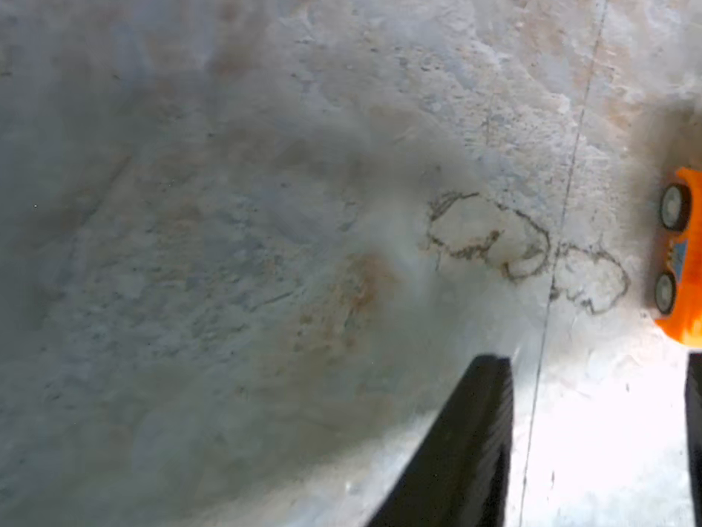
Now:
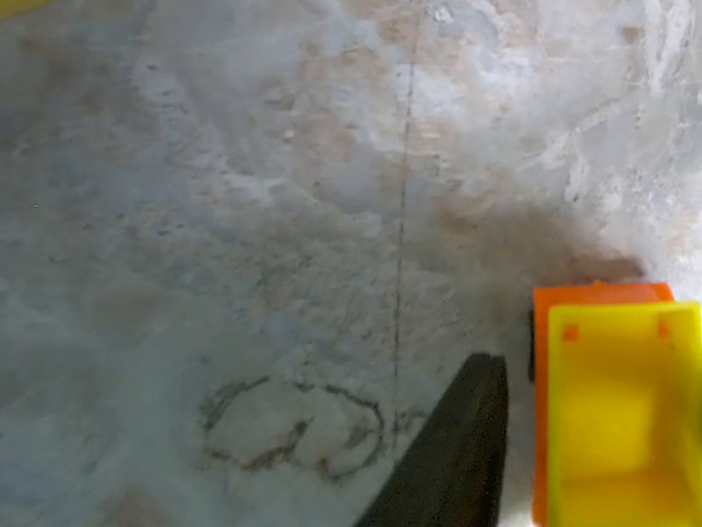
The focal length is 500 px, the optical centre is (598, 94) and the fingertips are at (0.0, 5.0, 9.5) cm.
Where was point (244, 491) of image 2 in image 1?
[449, 272]
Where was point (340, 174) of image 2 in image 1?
[549, 63]
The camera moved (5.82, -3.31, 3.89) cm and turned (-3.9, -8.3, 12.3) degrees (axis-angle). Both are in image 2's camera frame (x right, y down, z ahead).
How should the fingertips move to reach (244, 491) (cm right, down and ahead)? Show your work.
Same point in image 1: (449, 272)
Lens distortion: small
With the camera's turn undone = (449, 272) rotated by (3.9, 8.3, -12.3) degrees = (562, 249)
Shift in x = 562 - 244 = 318 px
Pixels from centre = 562 - 598 = -36 px
Depth = (focal length * move right - pixels from centre * move ahead) / shift = (500 * 5.82 - (-36) * 3.89) / 318 = (2910 - (-140.04)) / 318 = 3050.04 / 318 = 9.6 cm
Right of the camera: about -6.8 cm
Down from the camera: about 7.1 cm
Offset = (right, down, depth) - fingertips = (-6.8, 7.1, 9.6) - (0.0, 5.0, 9.5) = (-6.8, 2.1, 0.1) cm
Between the fingers? no
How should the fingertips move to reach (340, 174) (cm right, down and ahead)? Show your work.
Same point in image 1: (549, 63)
Lens distortion: small
With the camera's turn undone = (549, 63) rotated by (3.9, 8.3, -12.3) degrees = (612, 33)
Shift in x = 612 - 340 = 272 px
Pixels from centre = 612 - 598 = 14 px
Depth = (focal length * move right - pixels from centre * move ahead) / shift = (500 * 5.82 - 14 * 3.89) / 272 = (2910 - 54.46) / 272 = 2855.54 / 272 = 10.5 cm
Right of the camera = (x - centre x) * depth / focal length = (340 - 598) * 10.5 / 500 = -5.4 cm
Down from the camera = (y - centre y) * depth / focal length = (174 - 94) * 10.5 / 500 = 1.7 cm
Offset = (right, down, depth) - fingertips = (-5.4, 1.7, 10.5) - (0.0, 5.0, 9.5) = (-5.4, -3.3, 1.0) cm
Between the fingers? no
